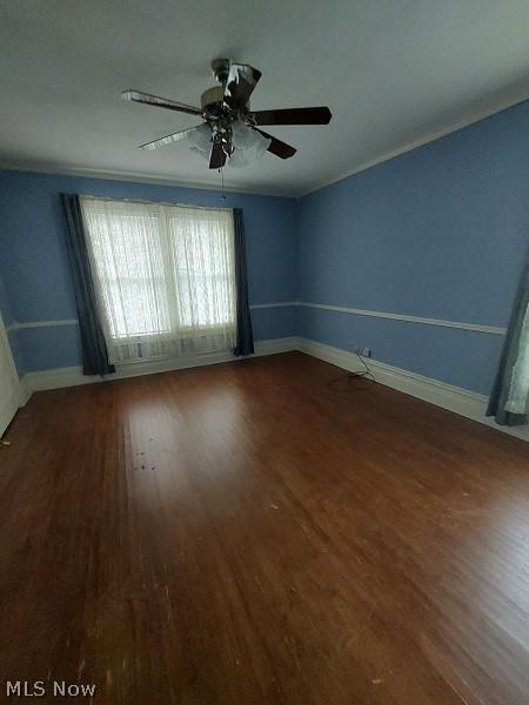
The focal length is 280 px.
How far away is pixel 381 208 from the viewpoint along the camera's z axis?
3.09m

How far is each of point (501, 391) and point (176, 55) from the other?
10.3 feet

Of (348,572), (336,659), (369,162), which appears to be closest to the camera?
(336,659)

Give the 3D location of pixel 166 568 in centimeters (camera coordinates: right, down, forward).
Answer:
(-46, 100, 129)

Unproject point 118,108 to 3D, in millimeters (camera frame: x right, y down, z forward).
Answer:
(-1063, -1771, 2020)

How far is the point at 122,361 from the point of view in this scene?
370 centimetres

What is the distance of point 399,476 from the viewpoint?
1.86 meters

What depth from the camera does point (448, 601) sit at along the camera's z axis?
114cm

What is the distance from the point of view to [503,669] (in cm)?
93

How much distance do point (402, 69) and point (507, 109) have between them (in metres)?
0.97

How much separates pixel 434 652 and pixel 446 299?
2.51 metres

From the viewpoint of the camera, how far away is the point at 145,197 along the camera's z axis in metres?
3.48

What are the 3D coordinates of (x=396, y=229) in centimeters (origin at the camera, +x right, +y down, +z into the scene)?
(141, -131, 296)

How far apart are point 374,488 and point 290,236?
12.7ft

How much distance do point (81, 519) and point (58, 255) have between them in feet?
9.80

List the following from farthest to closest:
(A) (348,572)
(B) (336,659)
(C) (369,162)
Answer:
(C) (369,162)
(A) (348,572)
(B) (336,659)

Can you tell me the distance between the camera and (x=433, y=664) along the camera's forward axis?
94 cm

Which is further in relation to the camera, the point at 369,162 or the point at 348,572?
the point at 369,162

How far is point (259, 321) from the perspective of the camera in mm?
4535

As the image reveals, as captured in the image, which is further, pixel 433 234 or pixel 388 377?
pixel 388 377

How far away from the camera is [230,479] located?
187 centimetres

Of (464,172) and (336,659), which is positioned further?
(464,172)

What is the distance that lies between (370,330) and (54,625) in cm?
347
